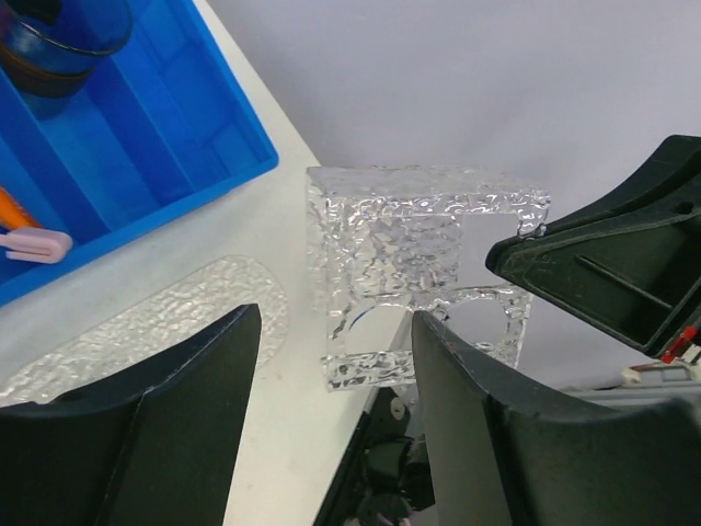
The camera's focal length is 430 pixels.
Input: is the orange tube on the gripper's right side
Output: no
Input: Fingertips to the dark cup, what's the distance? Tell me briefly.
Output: 31.4 cm from the fingertips.
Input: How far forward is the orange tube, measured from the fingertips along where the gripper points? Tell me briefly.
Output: 12.4 cm along the approach axis.
